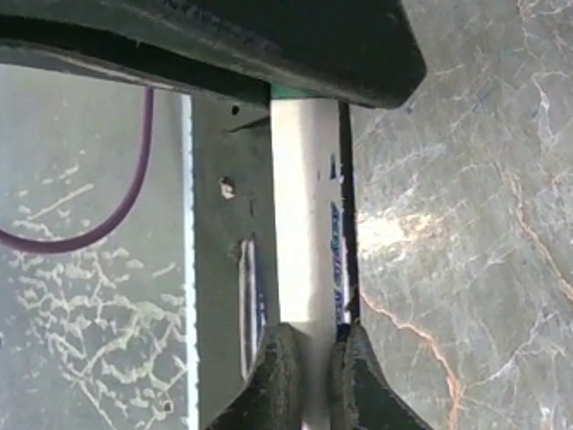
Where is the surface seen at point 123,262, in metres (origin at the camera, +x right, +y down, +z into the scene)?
(-0.103, 0.031, 0.480)

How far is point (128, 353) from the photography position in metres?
0.47

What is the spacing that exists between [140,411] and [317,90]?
363mm

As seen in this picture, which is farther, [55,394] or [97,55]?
[55,394]

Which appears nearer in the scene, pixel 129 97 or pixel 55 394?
pixel 129 97

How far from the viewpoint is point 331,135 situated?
138mm

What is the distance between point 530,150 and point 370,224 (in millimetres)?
82

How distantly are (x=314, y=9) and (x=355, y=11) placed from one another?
0.01 meters

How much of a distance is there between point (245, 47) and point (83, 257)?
43.8cm

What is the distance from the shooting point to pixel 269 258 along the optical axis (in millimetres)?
367

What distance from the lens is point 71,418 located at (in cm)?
51.9

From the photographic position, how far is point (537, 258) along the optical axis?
0.842 feet

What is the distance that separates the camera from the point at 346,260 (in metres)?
0.33

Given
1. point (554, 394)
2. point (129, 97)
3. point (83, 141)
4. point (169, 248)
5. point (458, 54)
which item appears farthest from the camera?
point (83, 141)

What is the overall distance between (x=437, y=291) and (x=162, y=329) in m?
0.20

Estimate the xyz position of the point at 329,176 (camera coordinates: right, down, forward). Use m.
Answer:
(0.008, -0.007, 0.138)

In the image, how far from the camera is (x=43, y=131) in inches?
23.45

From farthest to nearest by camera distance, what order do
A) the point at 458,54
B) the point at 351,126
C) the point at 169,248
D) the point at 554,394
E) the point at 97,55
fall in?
1. the point at 169,248
2. the point at 351,126
3. the point at 458,54
4. the point at 554,394
5. the point at 97,55

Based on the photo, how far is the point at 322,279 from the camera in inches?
5.49

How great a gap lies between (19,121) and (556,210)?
0.51 m

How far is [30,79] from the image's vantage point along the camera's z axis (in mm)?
628

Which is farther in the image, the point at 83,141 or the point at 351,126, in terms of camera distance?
the point at 83,141

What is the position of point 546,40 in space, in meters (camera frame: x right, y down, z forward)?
(0.093, -0.062, 0.263)
